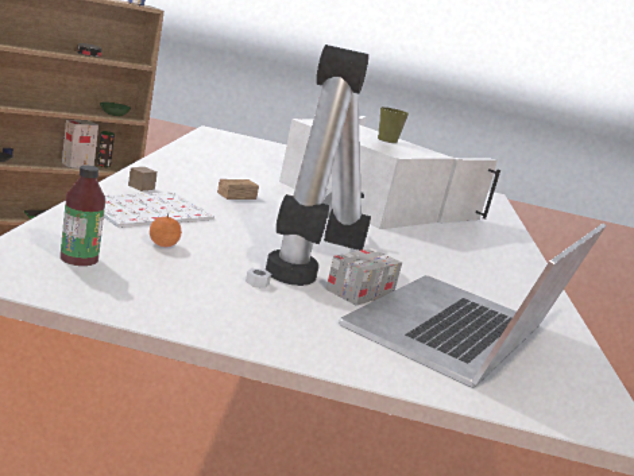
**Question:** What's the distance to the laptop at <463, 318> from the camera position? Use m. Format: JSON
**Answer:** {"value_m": 1.3}

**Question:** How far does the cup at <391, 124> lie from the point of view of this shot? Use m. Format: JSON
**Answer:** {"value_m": 1.9}

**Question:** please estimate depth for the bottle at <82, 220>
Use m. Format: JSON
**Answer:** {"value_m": 1.1}

